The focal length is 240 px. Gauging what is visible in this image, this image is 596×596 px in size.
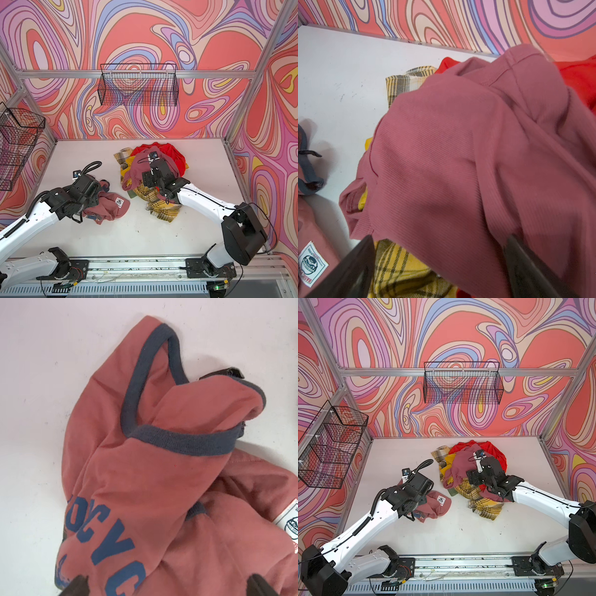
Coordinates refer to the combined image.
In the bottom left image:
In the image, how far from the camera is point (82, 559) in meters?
0.145

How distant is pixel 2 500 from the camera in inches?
10.60

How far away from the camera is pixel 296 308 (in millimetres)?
285

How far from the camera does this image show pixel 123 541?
5.96 inches

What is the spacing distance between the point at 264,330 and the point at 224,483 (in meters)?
0.186

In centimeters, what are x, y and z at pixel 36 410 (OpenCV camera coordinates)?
(-13.0, -3.9, 28.7)

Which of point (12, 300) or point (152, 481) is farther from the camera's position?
point (12, 300)

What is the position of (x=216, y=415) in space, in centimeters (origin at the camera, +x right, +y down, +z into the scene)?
(5.8, -2.5, 19.8)

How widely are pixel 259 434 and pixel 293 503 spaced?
7.9 cm

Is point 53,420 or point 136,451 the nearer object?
point 136,451

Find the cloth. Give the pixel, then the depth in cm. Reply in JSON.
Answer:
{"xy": [156, 475], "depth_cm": 18.2}

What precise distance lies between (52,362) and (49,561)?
0.698 ft

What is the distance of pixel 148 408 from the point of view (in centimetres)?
26.2

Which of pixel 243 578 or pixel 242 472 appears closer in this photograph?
pixel 243 578

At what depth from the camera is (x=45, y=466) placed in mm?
273

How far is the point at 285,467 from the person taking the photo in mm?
250

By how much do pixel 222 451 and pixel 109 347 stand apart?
0.194m

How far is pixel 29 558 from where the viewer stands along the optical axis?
25.5 cm
